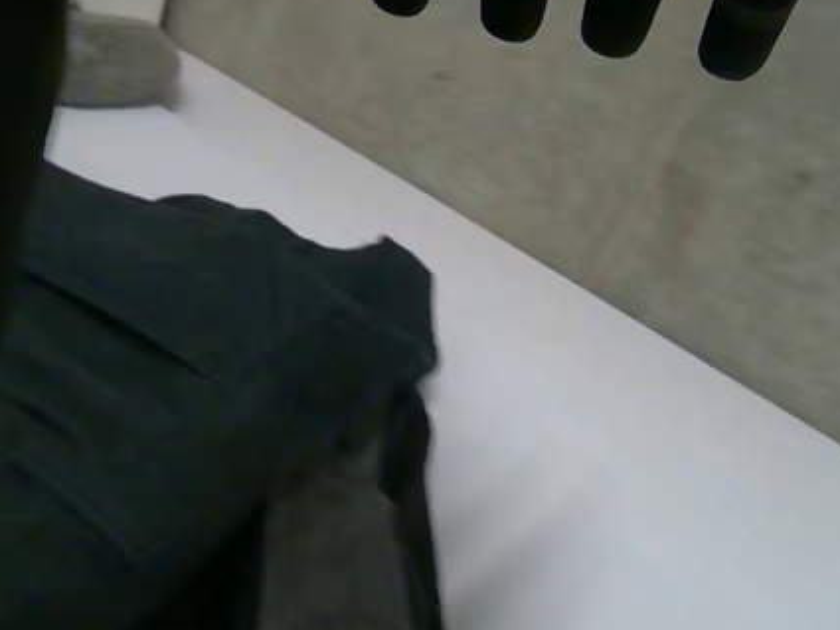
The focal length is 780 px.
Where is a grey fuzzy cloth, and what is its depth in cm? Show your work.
Position in the image: (121, 58)
Endpoints: (115, 108), (127, 18)
Size in the image = sqrt((127 - 115)**2 + (108 - 18)**2) = 91 px
Actual size ~ 7.0 cm
Depth = focal length * actual size / size in the image = 780 * 7.0 / 91 = 60.0 cm
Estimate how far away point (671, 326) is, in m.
0.62
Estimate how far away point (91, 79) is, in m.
0.58
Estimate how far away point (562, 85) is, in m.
0.64
